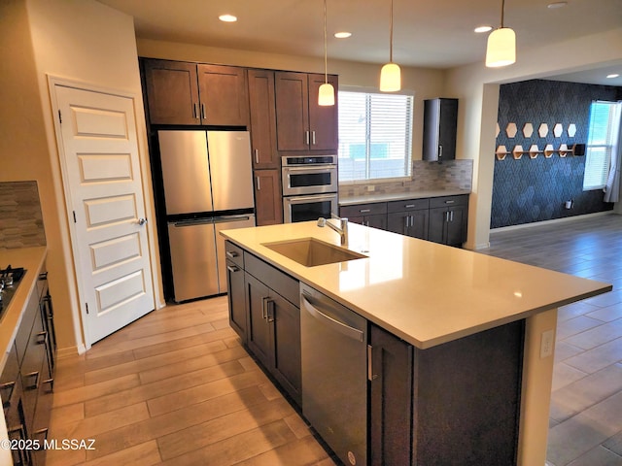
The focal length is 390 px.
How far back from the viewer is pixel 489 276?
1.82m

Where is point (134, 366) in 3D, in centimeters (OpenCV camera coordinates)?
(-127, 96, 281)

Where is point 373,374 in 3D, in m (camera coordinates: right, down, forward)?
(0.24, 0.53, 1.48)

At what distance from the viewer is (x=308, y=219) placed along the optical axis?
4680 mm

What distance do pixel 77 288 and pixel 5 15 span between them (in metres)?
1.90

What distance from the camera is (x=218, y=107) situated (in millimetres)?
3980

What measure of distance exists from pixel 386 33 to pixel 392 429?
12.6ft

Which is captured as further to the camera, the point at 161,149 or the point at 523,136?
the point at 523,136

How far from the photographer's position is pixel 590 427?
2.08 meters

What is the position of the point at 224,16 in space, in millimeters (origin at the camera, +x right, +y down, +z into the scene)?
(-745, -1873, 3395)

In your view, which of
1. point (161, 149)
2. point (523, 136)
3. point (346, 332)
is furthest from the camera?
point (523, 136)

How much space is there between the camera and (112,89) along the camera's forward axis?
3.22 meters

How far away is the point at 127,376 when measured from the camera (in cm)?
269

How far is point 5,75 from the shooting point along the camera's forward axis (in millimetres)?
2561

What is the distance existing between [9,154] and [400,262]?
2649 millimetres

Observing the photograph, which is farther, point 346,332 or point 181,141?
point 181,141

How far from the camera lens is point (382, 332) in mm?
1409

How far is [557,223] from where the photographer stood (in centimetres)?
779

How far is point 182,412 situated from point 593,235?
7.25 metres

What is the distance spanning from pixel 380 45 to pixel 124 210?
3.29 m

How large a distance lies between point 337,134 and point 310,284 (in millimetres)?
3249

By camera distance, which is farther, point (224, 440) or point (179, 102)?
point (179, 102)

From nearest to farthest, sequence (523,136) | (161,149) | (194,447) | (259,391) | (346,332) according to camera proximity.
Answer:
(346,332)
(194,447)
(259,391)
(161,149)
(523,136)
